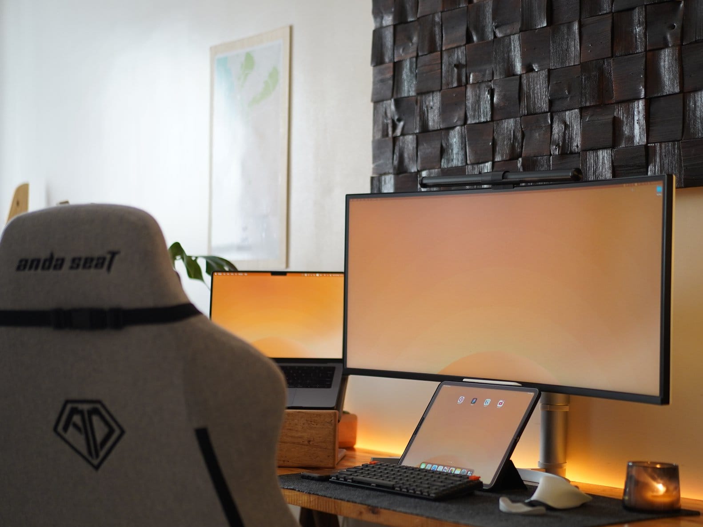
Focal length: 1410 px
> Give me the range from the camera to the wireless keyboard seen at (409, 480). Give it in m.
2.69 metres
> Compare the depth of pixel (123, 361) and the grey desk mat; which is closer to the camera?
pixel (123, 361)
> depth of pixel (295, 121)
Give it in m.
3.78 metres
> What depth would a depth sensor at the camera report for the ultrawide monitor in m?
2.90 metres
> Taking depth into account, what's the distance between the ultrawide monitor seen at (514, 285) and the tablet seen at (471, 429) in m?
0.31 metres
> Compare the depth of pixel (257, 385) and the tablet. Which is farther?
the tablet
